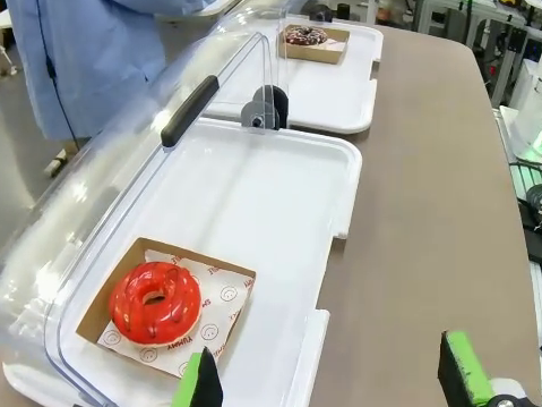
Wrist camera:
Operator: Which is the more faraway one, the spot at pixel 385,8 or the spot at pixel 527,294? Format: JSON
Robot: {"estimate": "spot at pixel 385,8"}
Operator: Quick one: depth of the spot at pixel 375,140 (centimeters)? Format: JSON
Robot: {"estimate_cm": 62.2}
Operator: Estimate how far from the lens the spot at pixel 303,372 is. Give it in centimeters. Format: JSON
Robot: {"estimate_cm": 34.0}
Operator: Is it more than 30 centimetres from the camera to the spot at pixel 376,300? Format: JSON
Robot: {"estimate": true}
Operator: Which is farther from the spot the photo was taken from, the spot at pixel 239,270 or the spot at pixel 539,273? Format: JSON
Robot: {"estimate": "spot at pixel 539,273"}
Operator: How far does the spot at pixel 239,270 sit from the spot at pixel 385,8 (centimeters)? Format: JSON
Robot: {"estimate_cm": 246.6}
